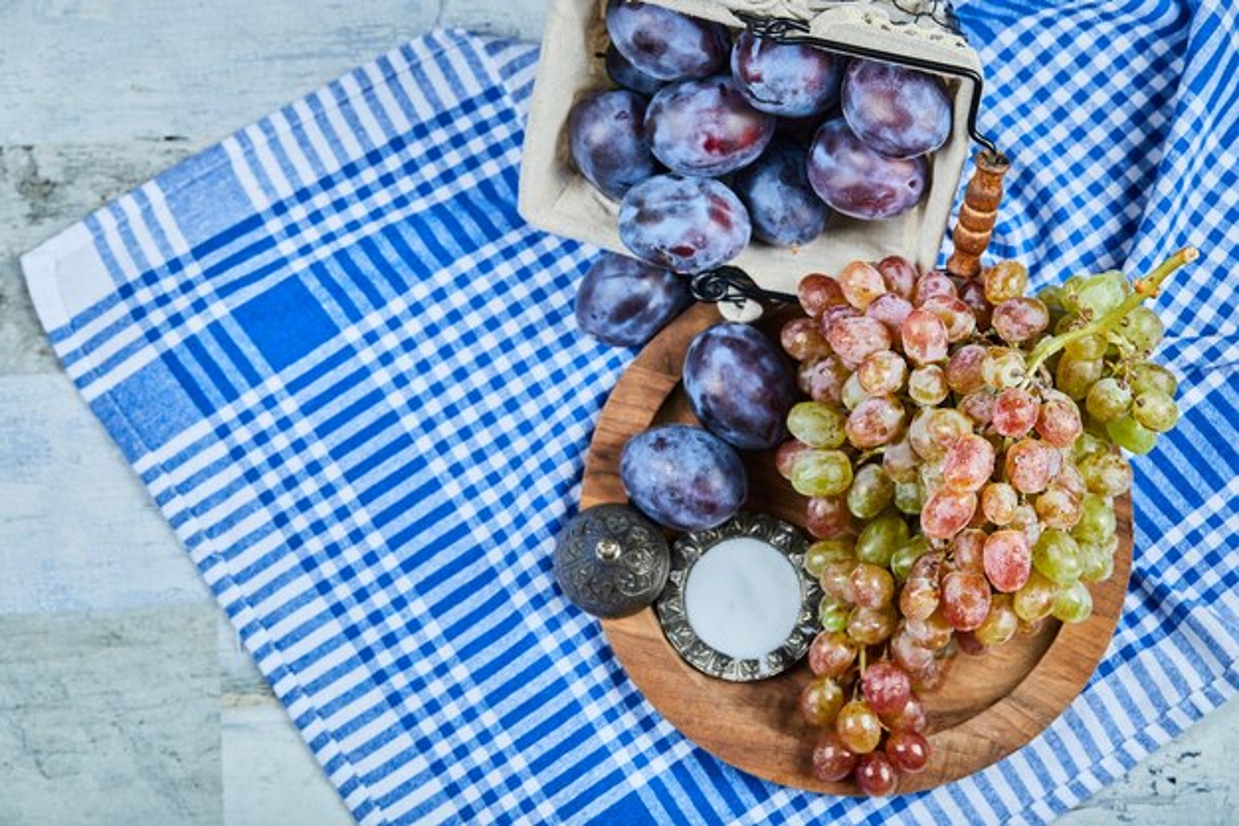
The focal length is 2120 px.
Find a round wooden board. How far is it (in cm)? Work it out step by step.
Position in the image: (768, 706)
Edges: (582, 488), (1030, 737)
Size in pixels = √((1030 − 582)² + (737 − 488)²) = 513 px
Real size ≈ 21.1 cm
Distance = focal length × real size ÷ size in pixels = 2120 × 21.1 ÷ 513 = 87.2 cm
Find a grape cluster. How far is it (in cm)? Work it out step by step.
Position in the image: (954, 476)
Edges: (832, 777), (1026, 270)
Size in pixels = √((1026 − 832)² + (777 − 270)²) = 543 px
Real size ≈ 20.5 cm
Distance = focal length × real size ÷ size in pixels = 2120 × 20.5 ÷ 543 = 80.0 cm
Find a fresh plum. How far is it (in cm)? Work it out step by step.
Position in the image: (683, 222)
Edges: (620, 214), (751, 232)
Size in pixels = √((751 − 620)² + (232 − 214)²) = 132 px
Real size ≈ 5.1 cm
Distance = focal length × real size ÷ size in pixels = 2120 × 5.1 ÷ 132 = 81.9 cm
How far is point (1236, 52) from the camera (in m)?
0.931
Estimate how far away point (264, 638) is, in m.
0.932
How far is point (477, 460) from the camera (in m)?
0.935
